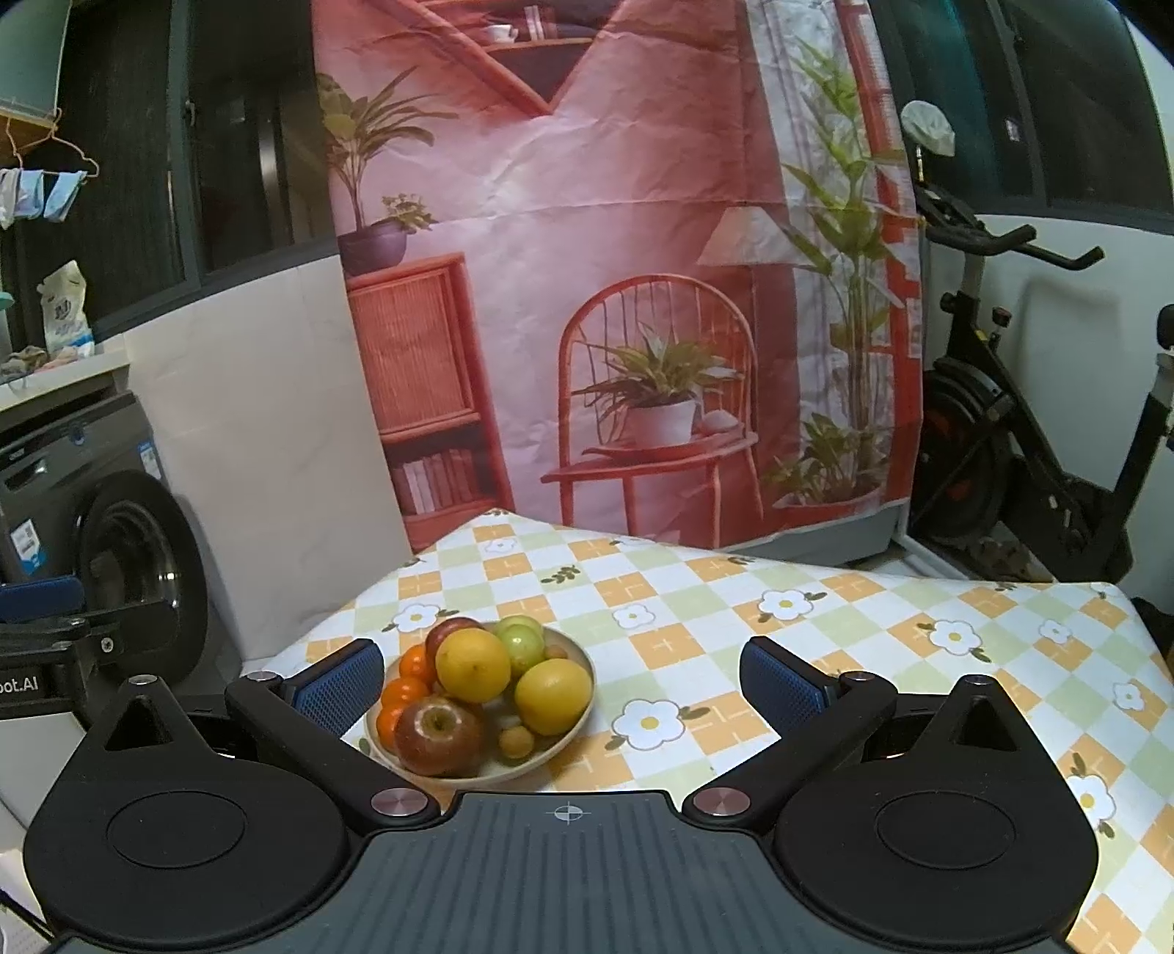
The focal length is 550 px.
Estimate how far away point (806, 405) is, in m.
1.097
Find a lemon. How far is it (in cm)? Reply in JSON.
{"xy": [555, 696], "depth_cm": 38.4}
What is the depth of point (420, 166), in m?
0.780
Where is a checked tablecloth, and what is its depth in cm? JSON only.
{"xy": [734, 610], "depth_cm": 52.6}
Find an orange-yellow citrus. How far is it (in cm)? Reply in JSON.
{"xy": [474, 665], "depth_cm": 36.8}
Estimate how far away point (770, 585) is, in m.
0.552
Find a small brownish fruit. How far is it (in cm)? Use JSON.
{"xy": [516, 743], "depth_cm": 37.7}
